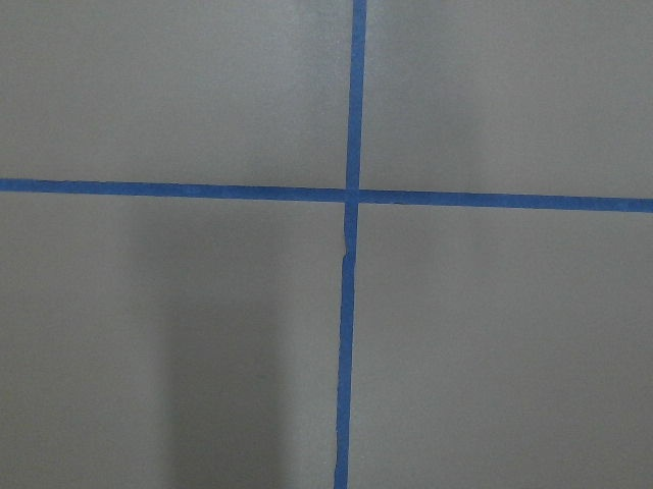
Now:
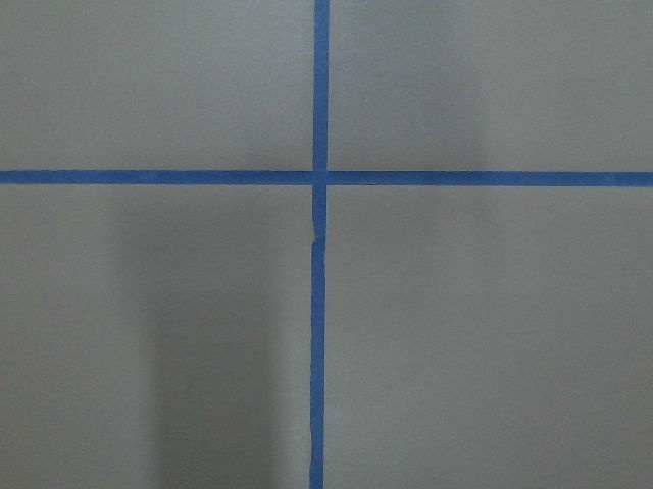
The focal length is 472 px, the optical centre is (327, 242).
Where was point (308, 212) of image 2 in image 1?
[340, 227]
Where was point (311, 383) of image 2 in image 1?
[338, 389]
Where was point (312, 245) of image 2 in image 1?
[343, 258]
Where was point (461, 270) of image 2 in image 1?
[482, 286]
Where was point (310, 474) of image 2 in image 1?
[335, 476]
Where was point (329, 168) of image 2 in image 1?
[360, 187]
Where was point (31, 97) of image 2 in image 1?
[82, 112]
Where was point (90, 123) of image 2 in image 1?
[137, 138]
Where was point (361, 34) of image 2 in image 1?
[394, 64]
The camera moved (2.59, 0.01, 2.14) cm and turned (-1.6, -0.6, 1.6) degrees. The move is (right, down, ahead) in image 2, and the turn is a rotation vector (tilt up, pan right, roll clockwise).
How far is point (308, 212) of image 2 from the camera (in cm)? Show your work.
Same point in image 1: (340, 227)
Lens distortion: small
Without the rotation = (340, 227) rotated by (1.6, 0.6, -1.6) degrees = (344, 213)
Parallax in x = 344 - 308 = 36 px
Pixels from centre = 344 - 327 = 17 px
Depth = (focal length * move right - pixels from centre * move ahead) / parallax = (472 * 2.59 - 17 * 2.14) / 36 = (1222.48 - 36.38) / 36 = 1186.1 / 36 = 32.9 cm
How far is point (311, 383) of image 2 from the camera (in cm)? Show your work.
Same point in image 1: (338, 389)
Lens distortion: small
Without the rotation = (338, 389) rotated by (1.6, 0.6, -1.6) degrees = (347, 374)
Parallax in x = 347 - 311 = 36 px
Pixels from centre = 347 - 327 = 20 px
Depth = (focal length * move right - pixels from centre * move ahead) / parallax = (472 * 2.59 - 20 * 2.14) / 36 = (1222.48 - 42.8) / 36 = 1179.68 / 36 = 32.8 cm
